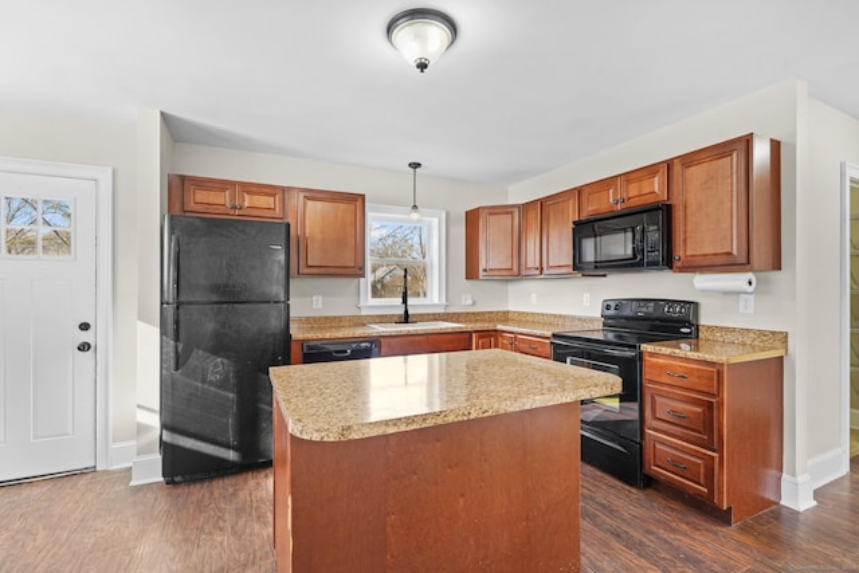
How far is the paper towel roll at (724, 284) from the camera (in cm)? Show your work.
Opposite edges: (692, 283), (756, 283)
Real size ≈ 38.0 cm
Size in pixels = 756 - 692 = 64 px
Focal length ≈ 430 px
Distance from the camera = focal length * real size / size in pixels = 430 * 38.0 / 64 = 255.3 cm
